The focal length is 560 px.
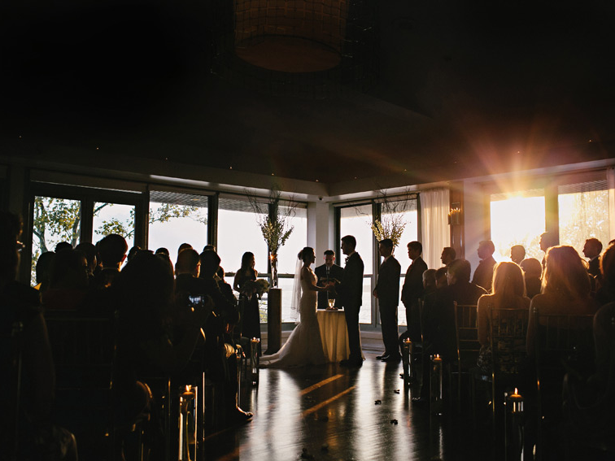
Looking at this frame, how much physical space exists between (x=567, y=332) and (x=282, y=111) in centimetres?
572

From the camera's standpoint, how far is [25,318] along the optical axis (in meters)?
1.78

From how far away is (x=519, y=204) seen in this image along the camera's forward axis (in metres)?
9.40

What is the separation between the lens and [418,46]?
5.64 m

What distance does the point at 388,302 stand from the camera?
8281 millimetres

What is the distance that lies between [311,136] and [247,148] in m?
1.39

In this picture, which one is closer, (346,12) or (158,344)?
(158,344)

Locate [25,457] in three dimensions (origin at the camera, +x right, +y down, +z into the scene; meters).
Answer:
(-0.95, 0.77, 1.87)

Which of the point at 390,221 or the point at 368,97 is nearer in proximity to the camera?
the point at 368,97

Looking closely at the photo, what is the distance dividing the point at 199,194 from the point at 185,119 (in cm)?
261

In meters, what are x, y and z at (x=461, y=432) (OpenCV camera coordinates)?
(1.13, 1.49, 4.08)

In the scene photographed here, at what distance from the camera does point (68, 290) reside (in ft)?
9.76

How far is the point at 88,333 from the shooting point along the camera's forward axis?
248cm

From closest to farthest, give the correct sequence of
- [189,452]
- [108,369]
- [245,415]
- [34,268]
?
[108,369] < [189,452] < [245,415] < [34,268]

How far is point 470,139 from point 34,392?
8.06m

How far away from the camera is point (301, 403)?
515 centimetres

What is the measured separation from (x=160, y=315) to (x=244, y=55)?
6.91 ft

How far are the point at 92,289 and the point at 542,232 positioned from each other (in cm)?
777

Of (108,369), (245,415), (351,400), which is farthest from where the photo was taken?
(351,400)

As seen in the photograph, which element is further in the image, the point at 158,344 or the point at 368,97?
the point at 368,97

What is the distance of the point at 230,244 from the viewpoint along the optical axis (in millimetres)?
11116

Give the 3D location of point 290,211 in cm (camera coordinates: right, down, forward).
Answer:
(-38, -41, 1201)

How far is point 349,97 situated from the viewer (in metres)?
7.00
